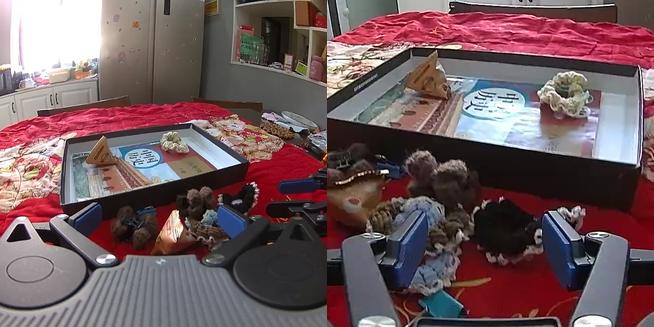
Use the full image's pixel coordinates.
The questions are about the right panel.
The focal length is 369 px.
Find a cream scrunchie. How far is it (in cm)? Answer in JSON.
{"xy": [565, 94], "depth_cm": 41.0}
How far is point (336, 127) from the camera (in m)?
0.334
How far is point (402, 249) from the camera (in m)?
0.094
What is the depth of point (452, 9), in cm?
97.5
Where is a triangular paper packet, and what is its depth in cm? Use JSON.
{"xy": [430, 83], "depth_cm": 42.7}
